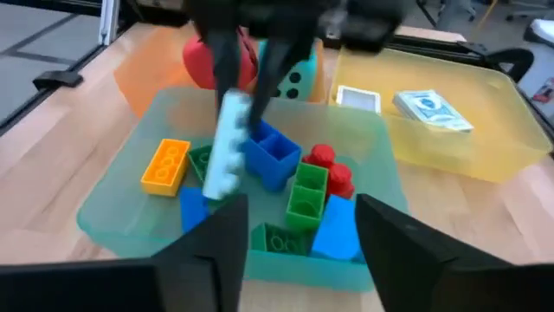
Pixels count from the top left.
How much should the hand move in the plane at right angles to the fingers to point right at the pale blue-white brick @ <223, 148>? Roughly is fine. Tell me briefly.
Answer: 0.04m left and 0.01m up should do it.
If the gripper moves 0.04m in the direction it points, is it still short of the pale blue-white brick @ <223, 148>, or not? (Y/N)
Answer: Y
